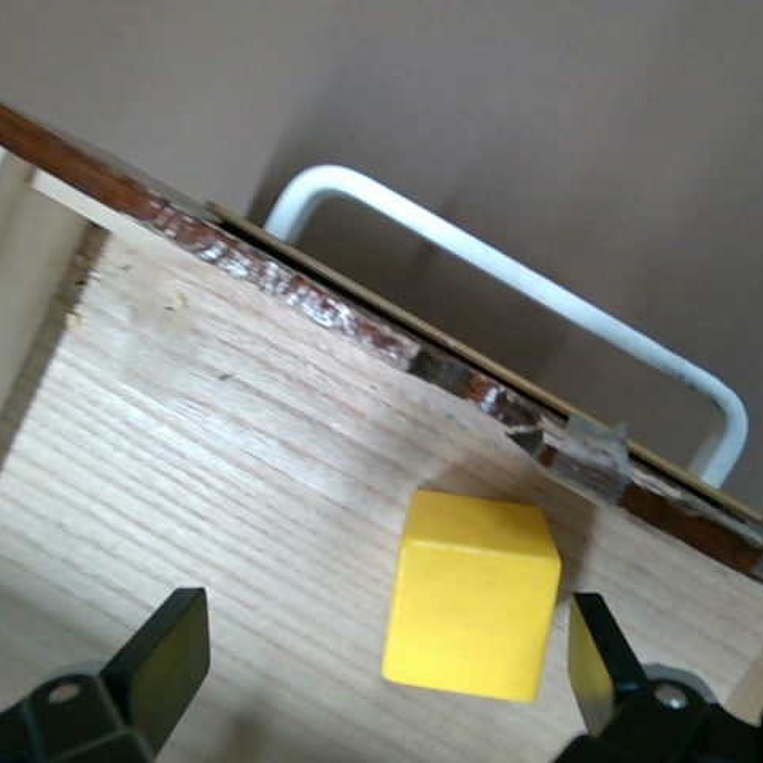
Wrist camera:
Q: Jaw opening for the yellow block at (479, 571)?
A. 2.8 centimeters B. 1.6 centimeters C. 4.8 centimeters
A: C
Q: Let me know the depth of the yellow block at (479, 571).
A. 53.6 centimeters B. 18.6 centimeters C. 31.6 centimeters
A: B
